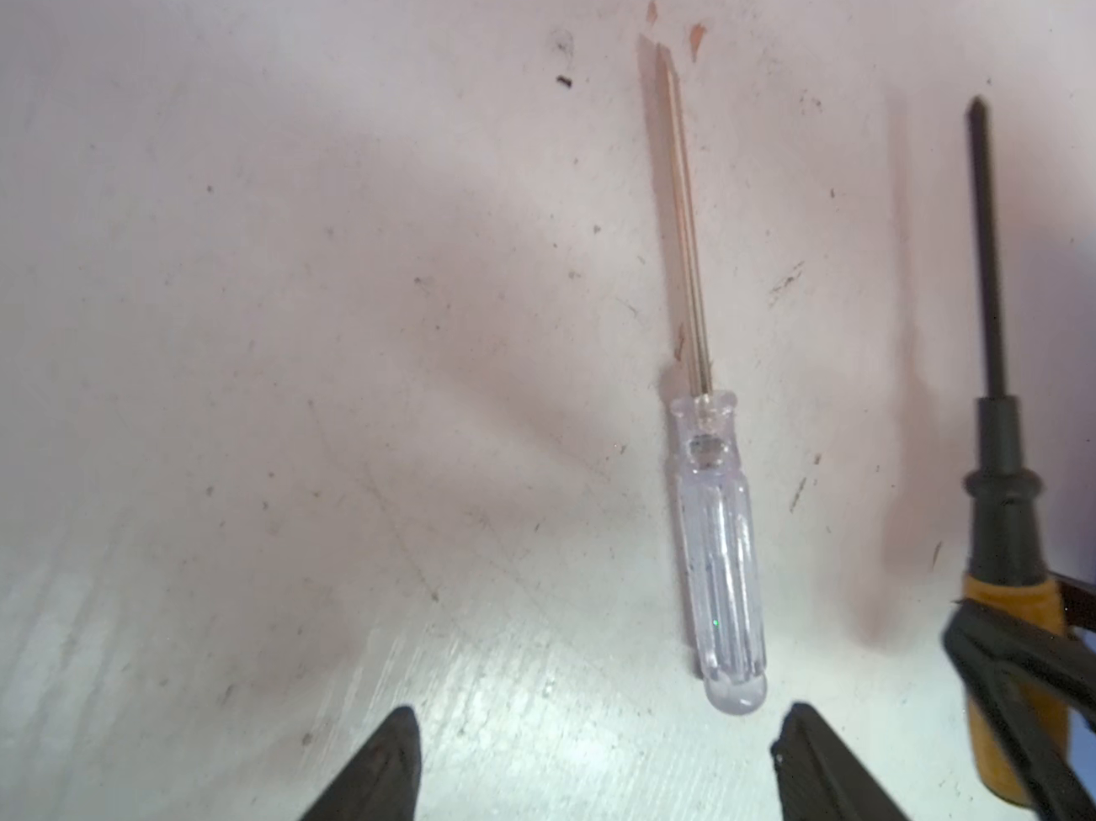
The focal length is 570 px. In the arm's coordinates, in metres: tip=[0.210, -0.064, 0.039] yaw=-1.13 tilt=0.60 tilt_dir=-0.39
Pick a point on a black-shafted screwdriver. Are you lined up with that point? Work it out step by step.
Black-shafted screwdriver: at (1000, 521)
Where the gripper would land, going straight down: (521, 658)
Error right in the image ≈ 0.106 m
Error up in the image ≈ 0.026 m
Image right, in the arm's axes = (cos(yaw), sin(yaw)) = (cos(-1.13), sin(-1.13)) = (0.427, -0.904)
Image up, in the arm's axes = (-sin(yaw), cos(yaw)) = (0.904, 0.427)
Move = error right * image right + error up * image up = 0.106 * (0.427, -0.904) + 0.026 * (0.904, 0.427) = (0.069, -0.085) m
Target = tip + move = (0.210, -0.064) + (0.069, -0.085) = (0.279, -0.149) m
Length of the move = sqrt(0.069^2 + (-0.085)^2) = 0.109 m
Lined up (within 0.02 m)? 0.109 >= 0.02, so no
